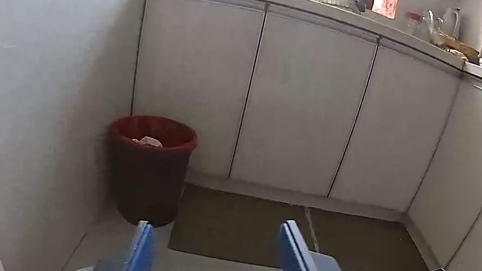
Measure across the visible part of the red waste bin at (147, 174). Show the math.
Actual size ~ 24.0 cm
Edge pixels: (110, 165), (185, 175)
Size in the image = sqrt((185 - 110)**2 + (175 - 165)**2) = 76 px
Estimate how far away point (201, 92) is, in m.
1.058
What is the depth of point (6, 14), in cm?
35.2
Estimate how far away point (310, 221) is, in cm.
117.0
